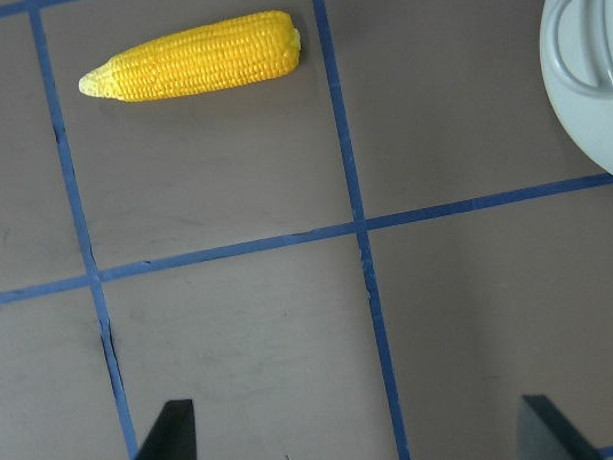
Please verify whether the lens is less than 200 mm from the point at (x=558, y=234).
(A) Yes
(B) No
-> B
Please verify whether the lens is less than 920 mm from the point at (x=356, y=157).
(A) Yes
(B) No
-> A
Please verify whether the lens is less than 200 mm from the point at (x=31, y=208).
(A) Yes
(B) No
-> B
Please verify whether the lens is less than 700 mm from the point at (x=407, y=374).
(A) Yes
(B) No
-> A
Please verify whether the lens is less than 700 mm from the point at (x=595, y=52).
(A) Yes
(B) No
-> A
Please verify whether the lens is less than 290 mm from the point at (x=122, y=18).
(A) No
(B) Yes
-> A
